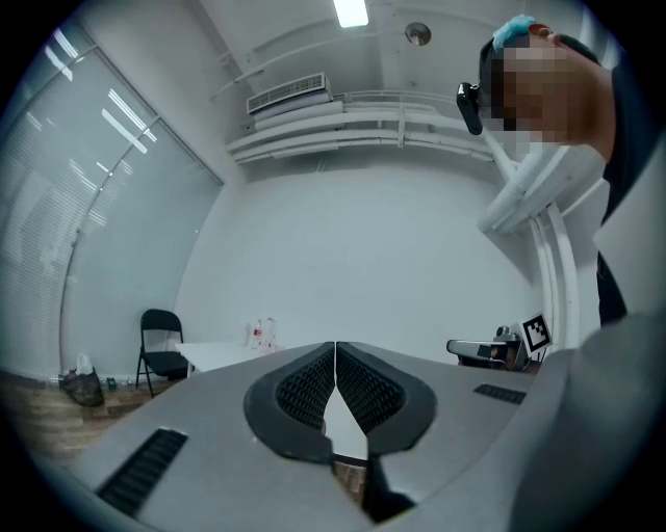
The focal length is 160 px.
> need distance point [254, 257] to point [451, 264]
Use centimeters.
174.0
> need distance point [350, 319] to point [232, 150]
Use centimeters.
240.0
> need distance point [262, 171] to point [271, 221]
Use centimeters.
106.9
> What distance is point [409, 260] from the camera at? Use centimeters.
112.7
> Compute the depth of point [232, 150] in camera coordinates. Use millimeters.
1541
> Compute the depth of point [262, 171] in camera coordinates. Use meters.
1.989
